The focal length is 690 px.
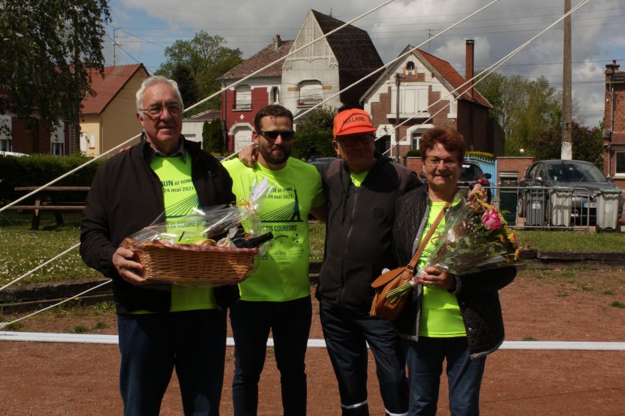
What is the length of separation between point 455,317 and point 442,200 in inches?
23.7

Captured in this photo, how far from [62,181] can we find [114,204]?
19.3 metres

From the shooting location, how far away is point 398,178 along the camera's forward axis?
12.8ft

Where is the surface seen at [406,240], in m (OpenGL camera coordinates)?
(0.48, -0.17, -3.51)

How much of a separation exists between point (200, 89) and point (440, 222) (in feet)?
230

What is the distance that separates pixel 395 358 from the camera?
3730mm

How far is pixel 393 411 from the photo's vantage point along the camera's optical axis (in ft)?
12.3

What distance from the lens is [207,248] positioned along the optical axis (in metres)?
2.88

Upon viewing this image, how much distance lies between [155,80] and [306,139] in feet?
126

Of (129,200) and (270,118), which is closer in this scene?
(129,200)

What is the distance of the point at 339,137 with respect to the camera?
3865mm

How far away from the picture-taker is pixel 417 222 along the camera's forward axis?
3.50 meters

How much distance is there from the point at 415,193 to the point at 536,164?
640 inches

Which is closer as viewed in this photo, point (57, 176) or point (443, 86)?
point (57, 176)

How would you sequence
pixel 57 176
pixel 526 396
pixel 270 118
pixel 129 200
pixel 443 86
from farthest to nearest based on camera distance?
pixel 443 86
pixel 57 176
pixel 526 396
pixel 270 118
pixel 129 200

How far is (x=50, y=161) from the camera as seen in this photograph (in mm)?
22578

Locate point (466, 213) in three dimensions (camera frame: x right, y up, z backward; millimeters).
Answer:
(742, -28, -3316)

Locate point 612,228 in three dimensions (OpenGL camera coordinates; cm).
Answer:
(664, -45, -1523)

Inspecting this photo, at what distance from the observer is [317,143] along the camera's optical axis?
136ft

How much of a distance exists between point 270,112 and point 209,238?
1.02 meters

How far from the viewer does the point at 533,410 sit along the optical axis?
15.3ft

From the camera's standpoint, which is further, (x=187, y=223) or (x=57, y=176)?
(x=57, y=176)

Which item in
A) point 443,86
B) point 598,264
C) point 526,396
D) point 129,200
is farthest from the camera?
point 443,86
